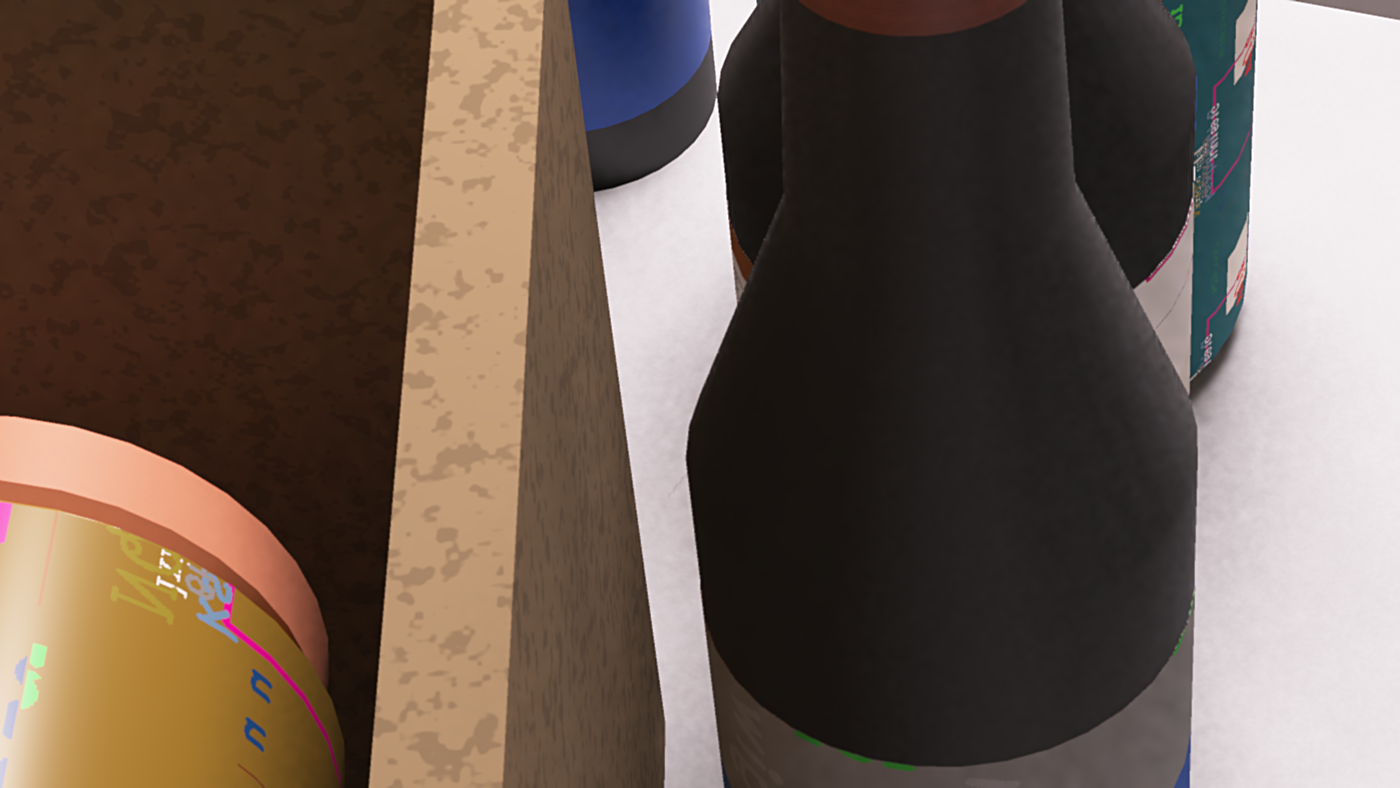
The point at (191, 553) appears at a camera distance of 0.46 m.
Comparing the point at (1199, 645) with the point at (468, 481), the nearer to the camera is the point at (468, 481).
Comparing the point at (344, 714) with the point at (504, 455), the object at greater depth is the point at (344, 714).
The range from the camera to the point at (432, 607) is 0.38 m.
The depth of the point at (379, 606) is 0.55 m.
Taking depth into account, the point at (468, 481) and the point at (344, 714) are 0.18 m apart.
